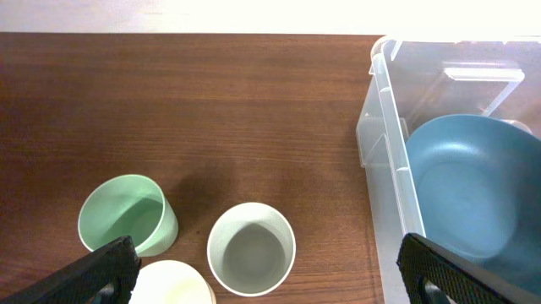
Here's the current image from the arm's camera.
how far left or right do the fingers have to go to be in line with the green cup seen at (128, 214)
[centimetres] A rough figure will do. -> Something like 16 centimetres to the left.
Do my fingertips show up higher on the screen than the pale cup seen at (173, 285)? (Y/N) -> Y.
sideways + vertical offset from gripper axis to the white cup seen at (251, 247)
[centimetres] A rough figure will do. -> Move the gripper 2 centimetres to the left and 16 centimetres down.
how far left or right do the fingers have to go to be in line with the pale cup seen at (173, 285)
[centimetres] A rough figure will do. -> Something like 10 centimetres to the left.
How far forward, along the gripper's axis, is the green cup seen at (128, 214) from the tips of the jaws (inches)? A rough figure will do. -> 7 inches.
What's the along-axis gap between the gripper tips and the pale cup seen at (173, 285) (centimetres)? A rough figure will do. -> 12 centimetres in the pointing direction.
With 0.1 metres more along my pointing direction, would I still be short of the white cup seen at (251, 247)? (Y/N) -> Y
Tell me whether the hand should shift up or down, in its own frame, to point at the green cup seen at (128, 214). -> Shift down.
